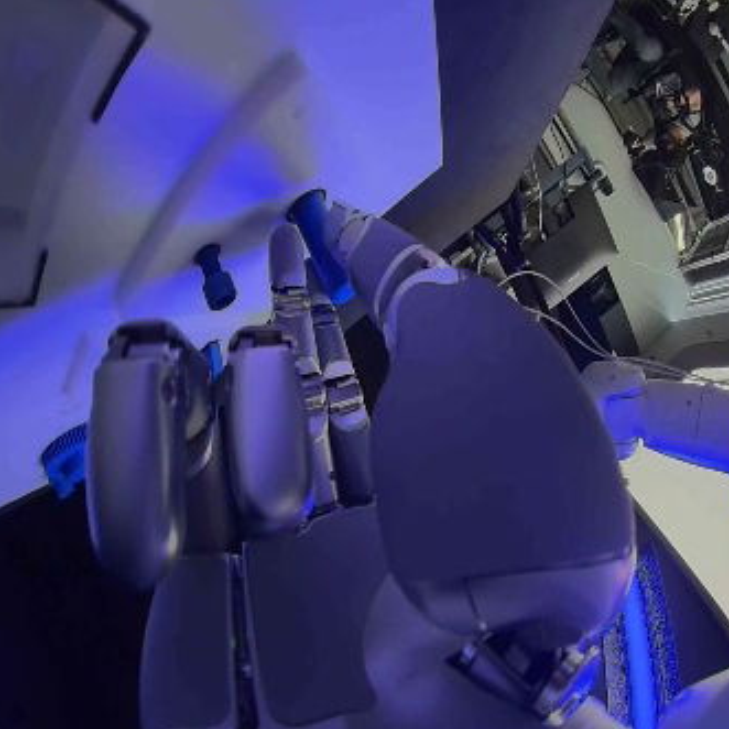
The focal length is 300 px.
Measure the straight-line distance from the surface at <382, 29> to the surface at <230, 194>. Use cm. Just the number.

7.2

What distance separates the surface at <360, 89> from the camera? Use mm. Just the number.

93

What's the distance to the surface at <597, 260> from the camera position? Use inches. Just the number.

44.6

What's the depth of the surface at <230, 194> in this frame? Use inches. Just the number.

3.8

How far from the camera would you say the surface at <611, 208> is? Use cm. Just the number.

199.8

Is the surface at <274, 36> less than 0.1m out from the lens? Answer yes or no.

Yes.

